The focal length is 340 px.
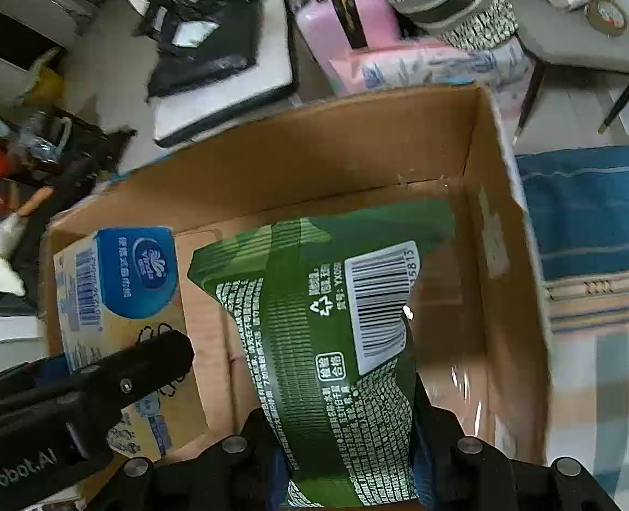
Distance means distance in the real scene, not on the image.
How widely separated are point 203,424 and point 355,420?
10.7 centimetres

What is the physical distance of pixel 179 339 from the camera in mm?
135

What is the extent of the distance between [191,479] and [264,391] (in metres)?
0.030

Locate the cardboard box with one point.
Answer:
(495,230)

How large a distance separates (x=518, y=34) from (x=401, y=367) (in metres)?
0.827

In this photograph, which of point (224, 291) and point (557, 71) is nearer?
point (224, 291)

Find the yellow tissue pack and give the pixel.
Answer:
(122, 306)

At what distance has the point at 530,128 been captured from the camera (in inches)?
33.03

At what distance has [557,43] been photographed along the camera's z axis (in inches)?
19.06

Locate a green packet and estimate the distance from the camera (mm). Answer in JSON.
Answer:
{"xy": [337, 356], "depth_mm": 77}

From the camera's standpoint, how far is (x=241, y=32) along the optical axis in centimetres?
69.9

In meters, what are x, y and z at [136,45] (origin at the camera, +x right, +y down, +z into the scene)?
(-1.308, -1.538, 1.822)

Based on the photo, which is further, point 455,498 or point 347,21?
point 347,21

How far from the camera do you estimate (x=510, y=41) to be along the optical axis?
0.558m

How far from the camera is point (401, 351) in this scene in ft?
0.265

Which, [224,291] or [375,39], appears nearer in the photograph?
[224,291]

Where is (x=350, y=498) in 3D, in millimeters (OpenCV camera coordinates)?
(9, 74, 84)

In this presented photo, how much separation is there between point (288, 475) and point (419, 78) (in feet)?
2.718

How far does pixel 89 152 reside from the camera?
130.8 cm

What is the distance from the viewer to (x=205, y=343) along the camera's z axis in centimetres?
26.4
